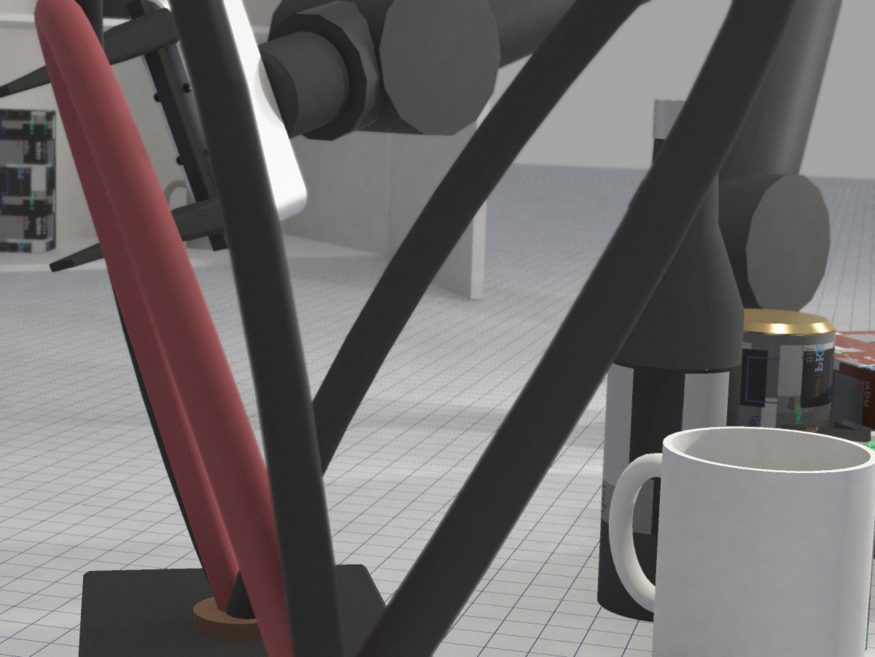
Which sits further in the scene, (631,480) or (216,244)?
(216,244)

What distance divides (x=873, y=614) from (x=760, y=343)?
0.145 meters

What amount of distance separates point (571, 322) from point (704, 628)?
1.111 feet

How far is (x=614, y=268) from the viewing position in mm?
312

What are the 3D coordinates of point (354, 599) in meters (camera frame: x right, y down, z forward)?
(-0.028, 0.089, 0.543)

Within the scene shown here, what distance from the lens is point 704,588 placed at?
24.41 inches

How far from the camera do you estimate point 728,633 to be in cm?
61.6

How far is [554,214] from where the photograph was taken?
3.208 meters

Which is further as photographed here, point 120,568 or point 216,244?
point 216,244

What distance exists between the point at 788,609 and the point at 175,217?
0.363 meters

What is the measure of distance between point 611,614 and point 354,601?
234mm

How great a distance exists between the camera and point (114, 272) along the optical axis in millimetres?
492

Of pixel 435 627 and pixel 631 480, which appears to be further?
pixel 631 480

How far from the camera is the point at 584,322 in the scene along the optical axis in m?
0.310

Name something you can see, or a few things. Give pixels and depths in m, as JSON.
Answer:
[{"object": "mug", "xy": [753, 543], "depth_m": 0.608}]

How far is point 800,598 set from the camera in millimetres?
610

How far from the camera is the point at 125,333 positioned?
52.5 cm

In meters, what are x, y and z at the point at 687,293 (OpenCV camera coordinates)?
(0.109, -0.015, 0.718)
